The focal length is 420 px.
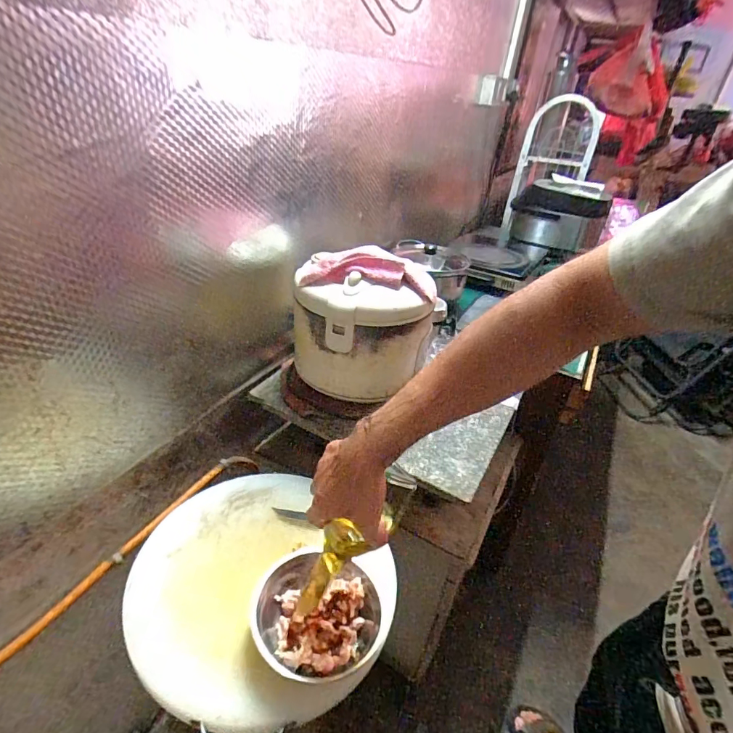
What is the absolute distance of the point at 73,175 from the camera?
48.9 cm

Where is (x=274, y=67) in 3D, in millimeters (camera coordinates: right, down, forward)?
(-158, -515, 725)

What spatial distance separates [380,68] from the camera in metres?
1.048

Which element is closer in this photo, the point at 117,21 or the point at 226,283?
the point at 117,21

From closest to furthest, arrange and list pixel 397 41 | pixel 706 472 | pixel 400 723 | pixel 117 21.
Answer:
pixel 117 21
pixel 397 41
pixel 400 723
pixel 706 472

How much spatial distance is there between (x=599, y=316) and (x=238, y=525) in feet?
2.024

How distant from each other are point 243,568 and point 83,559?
0.286 metres

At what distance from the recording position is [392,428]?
1.310 ft

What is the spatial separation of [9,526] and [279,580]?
14.45 inches

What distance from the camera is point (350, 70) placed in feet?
2.962

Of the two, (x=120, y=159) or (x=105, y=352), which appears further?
(x=105, y=352)

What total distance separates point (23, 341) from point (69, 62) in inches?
12.25

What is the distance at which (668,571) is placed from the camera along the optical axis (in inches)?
64.84

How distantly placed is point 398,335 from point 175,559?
0.498 metres

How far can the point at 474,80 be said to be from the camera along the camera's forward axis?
72.31 inches

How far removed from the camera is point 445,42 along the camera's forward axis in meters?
1.473

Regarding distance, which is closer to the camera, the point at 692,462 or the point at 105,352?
the point at 105,352

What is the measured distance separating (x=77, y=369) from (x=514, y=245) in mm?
1749

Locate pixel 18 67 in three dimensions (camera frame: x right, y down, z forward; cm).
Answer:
(-33.9, -29.1, 41.2)

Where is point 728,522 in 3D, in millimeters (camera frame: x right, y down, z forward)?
(222, 96, 259)

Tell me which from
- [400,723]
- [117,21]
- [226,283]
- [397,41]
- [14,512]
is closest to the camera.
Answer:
[117,21]

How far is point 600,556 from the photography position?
1677mm

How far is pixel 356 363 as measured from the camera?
0.783 metres
